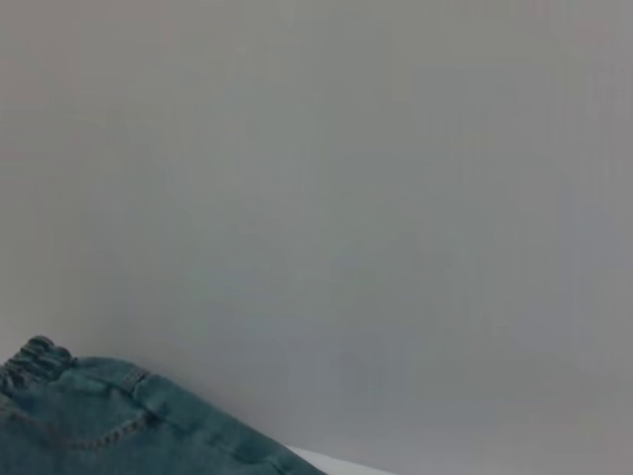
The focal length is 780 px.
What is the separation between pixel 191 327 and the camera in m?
0.52

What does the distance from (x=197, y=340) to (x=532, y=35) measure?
0.29 m

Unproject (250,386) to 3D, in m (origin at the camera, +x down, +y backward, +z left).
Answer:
(0.096, -0.508, 0.042)

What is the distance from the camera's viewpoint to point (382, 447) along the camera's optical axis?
474mm

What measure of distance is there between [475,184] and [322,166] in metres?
0.09

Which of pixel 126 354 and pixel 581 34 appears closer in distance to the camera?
pixel 581 34

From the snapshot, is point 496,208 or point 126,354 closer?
point 496,208

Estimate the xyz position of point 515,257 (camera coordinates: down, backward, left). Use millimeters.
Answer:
(10, -392, -100)

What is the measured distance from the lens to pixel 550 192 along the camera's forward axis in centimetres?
37.3

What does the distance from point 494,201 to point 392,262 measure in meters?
0.07

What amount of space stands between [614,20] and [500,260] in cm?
12.5

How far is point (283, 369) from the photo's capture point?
1.607 feet

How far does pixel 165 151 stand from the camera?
1.567ft

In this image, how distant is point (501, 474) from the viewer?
43.9cm

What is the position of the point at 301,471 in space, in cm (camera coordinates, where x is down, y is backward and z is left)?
(13.7, -45.9, 0.9)

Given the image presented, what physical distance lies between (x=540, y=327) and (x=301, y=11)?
202mm

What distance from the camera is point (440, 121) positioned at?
15.26 inches

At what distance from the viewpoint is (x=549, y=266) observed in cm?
38.6

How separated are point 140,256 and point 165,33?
147mm

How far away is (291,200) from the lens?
445mm
